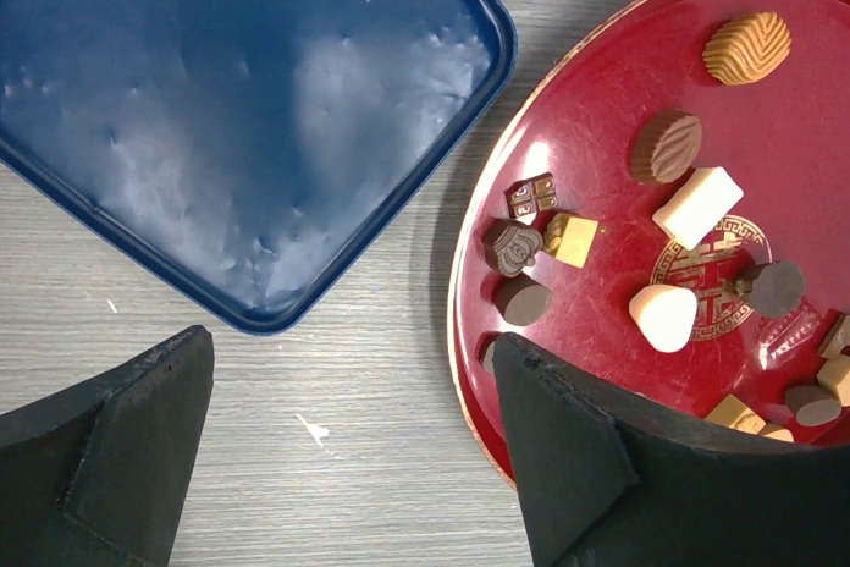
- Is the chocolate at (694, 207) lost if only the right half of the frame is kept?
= no
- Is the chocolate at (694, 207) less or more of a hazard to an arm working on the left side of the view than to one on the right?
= less
